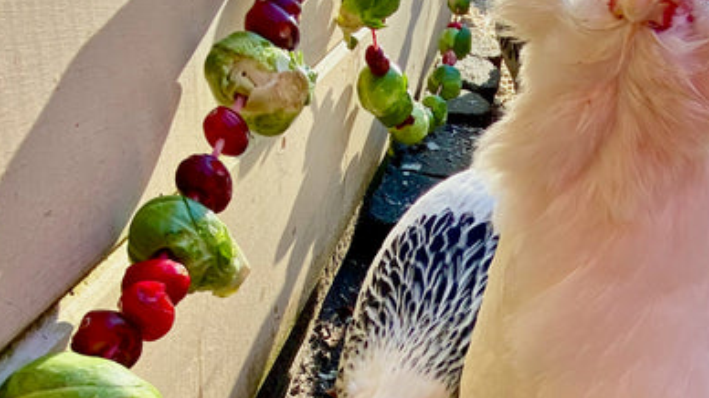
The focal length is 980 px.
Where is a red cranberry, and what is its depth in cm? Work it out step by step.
Pixel: (108, 338)
Opposite edges: (77, 329), (143, 345)
Apparent size = √((143 - 77)² + (345 - 329)²) = 68 px
Real size ≈ 1.7 cm
Depth = focal length · real size / apparent size = 980 · 1.7 / 68 = 24.5 cm
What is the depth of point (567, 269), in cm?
29.3
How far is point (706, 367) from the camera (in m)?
0.30
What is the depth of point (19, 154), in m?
0.23
